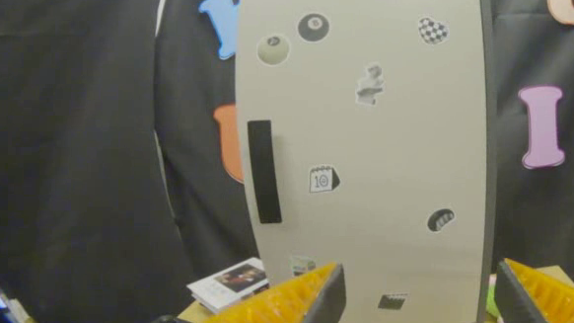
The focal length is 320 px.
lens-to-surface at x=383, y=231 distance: 16 inches.
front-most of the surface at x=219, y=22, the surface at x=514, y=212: The surface at x=514, y=212.
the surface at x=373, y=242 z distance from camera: 16 inches.
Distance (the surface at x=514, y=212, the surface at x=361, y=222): 32 inches.
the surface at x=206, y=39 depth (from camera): 46 inches.
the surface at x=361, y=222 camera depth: 16 inches.
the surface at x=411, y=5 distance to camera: 14 inches.
